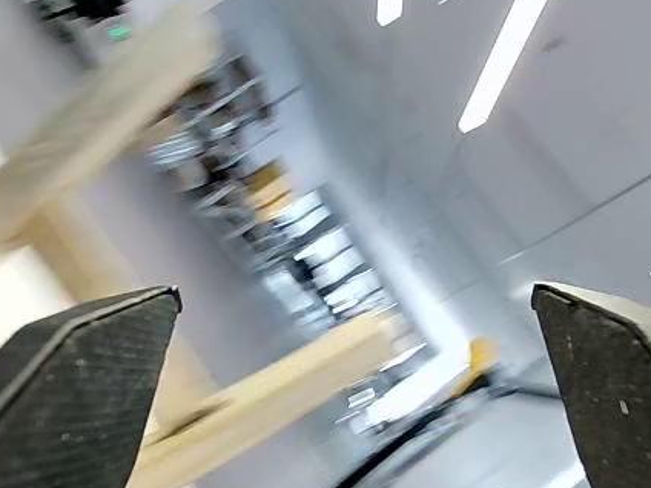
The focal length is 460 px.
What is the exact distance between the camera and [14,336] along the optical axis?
6.7 centimetres

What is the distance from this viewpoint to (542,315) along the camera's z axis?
9.3 centimetres

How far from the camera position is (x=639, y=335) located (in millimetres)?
64

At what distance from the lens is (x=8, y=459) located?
0.182ft

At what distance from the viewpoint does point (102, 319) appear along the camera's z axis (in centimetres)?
7.3

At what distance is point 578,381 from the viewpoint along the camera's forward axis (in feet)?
0.258

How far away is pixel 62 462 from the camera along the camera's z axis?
0.210 feet

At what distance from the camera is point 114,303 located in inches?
3.19

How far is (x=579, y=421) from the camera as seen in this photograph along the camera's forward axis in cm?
7.8
